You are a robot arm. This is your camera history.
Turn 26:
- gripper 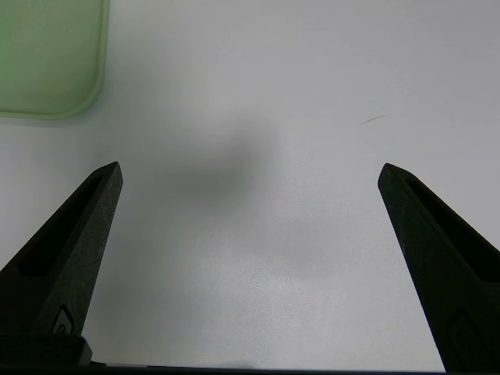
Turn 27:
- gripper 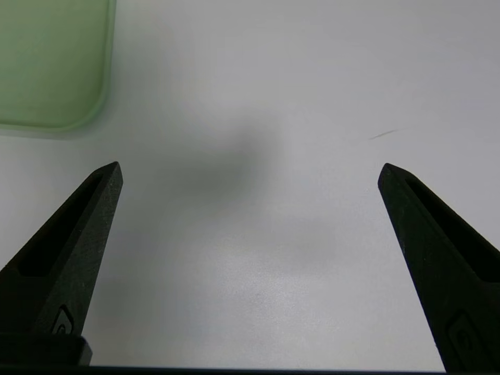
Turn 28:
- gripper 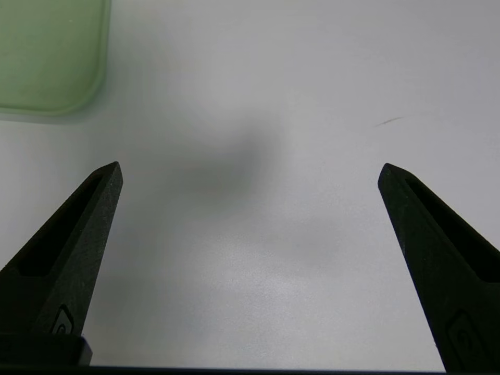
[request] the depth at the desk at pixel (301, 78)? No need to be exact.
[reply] 240 mm.
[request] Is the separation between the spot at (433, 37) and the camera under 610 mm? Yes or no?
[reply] Yes.
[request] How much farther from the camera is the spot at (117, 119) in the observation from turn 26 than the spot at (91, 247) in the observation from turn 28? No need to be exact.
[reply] 149 mm.
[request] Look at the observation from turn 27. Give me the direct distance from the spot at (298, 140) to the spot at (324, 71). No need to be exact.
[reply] 54 mm.
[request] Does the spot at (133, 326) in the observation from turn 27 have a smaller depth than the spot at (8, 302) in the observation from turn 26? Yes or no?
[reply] No.
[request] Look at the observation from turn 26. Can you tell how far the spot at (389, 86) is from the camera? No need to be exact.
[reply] 263 mm.
